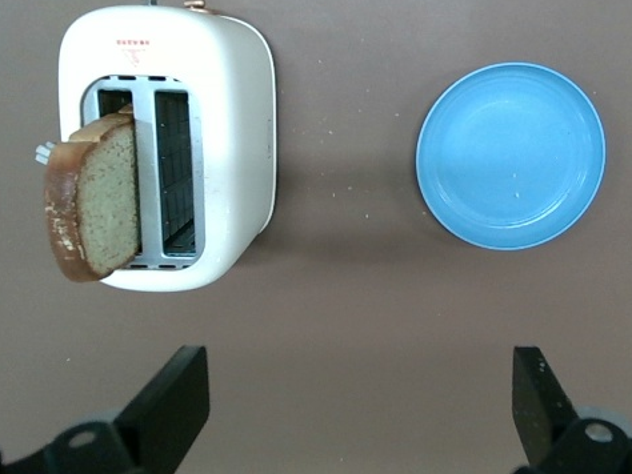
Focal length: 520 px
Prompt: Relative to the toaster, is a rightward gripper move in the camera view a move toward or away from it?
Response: away from

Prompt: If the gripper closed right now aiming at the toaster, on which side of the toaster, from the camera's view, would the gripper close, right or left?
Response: right

